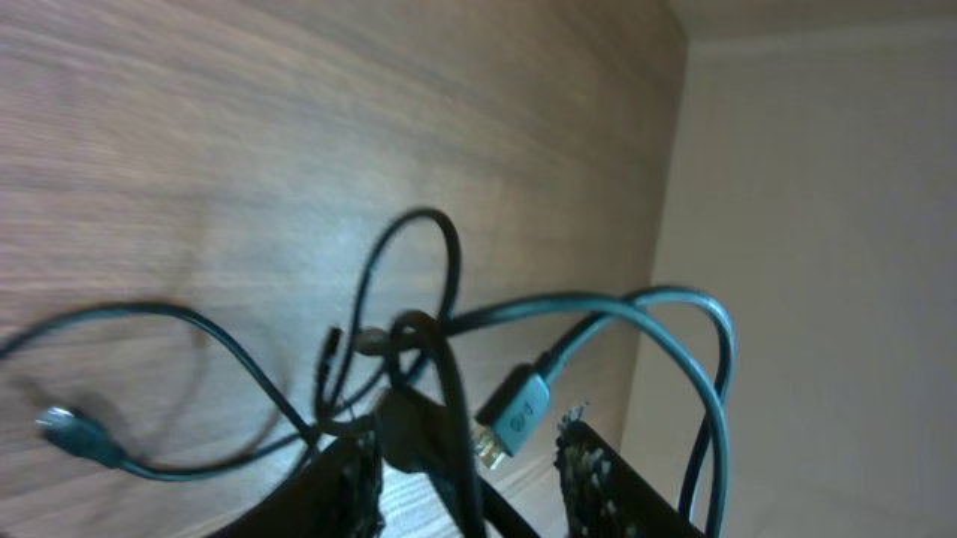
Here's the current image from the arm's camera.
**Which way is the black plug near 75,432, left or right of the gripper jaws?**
left

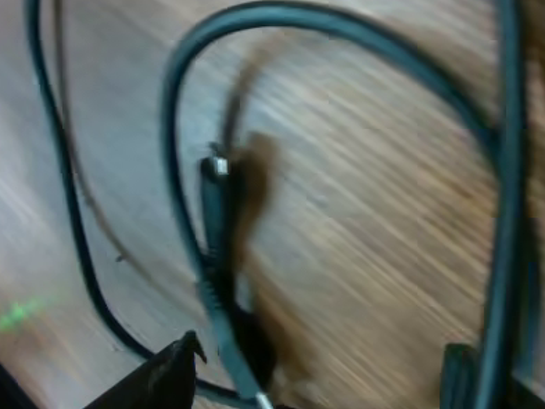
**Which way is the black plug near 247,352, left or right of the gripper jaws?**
left

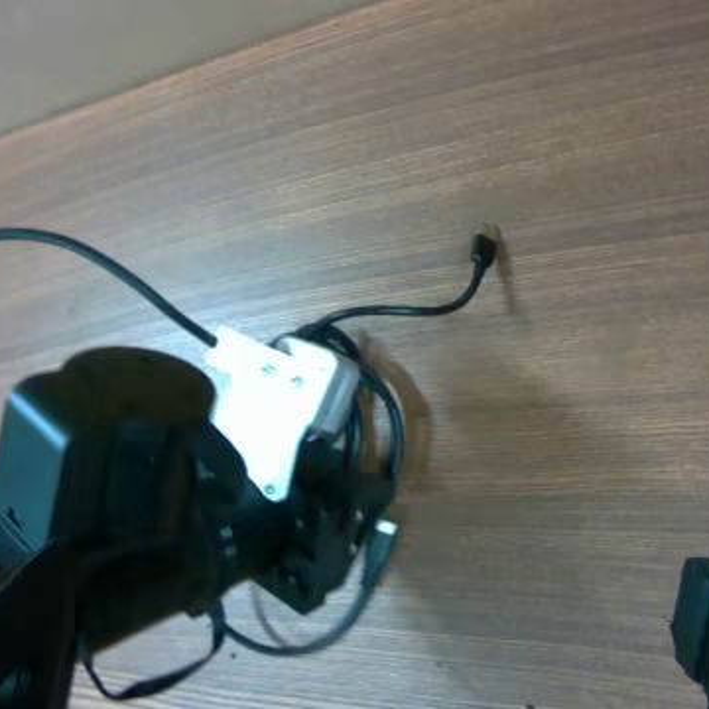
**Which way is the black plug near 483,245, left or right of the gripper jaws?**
right

